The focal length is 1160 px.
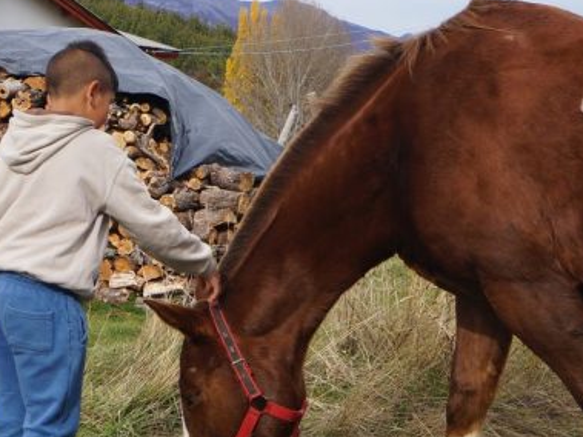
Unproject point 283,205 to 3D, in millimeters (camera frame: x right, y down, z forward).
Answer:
(-26, -50, 4532)

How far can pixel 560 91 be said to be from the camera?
160 inches

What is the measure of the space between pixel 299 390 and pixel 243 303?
399 mm

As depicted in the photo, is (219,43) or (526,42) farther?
(219,43)

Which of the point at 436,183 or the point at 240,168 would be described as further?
the point at 240,168

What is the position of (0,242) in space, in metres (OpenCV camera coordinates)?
(-0.97, 0.08, 4.08)

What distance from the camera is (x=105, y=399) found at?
609 centimetres

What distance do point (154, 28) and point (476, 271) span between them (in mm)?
46061

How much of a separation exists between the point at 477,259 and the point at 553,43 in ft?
2.90

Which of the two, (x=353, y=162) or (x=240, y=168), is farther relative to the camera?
(x=240, y=168)

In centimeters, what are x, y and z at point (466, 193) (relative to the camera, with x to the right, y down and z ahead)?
(61, -9, 404)

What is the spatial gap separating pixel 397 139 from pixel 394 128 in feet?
0.16

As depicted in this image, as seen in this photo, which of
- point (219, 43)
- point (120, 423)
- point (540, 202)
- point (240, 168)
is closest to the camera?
point (540, 202)

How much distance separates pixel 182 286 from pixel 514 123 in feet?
23.5

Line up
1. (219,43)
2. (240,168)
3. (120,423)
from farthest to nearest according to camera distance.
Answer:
(219,43), (240,168), (120,423)

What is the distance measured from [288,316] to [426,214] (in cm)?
73

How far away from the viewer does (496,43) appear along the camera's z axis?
4.32m

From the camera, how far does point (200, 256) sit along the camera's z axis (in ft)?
14.0

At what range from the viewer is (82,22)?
23.9m

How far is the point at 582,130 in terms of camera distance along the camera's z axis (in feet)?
13.0

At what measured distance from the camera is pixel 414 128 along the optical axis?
4.26 meters

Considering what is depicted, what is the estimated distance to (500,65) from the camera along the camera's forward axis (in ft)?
13.9

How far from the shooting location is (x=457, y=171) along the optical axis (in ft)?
13.4
